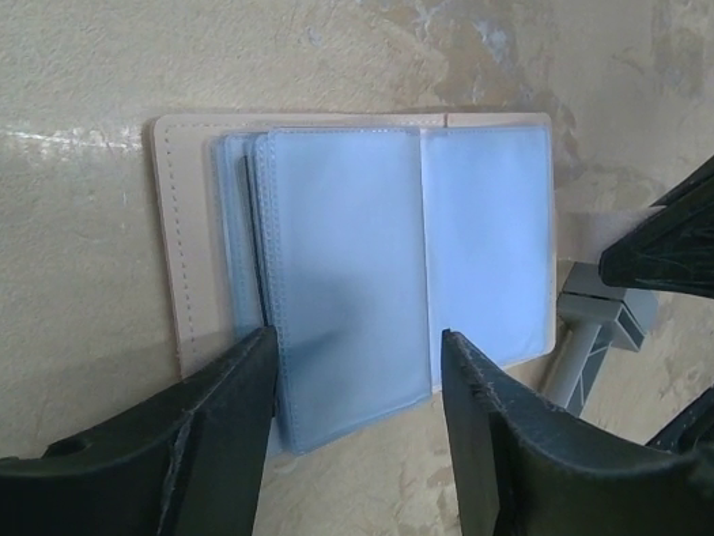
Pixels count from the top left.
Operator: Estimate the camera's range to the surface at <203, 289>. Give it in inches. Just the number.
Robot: 5.9
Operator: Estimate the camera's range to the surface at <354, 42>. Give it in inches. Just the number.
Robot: 6.7
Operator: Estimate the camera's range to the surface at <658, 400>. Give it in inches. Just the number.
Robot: 13.2
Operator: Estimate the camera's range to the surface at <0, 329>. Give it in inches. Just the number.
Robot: 4.9
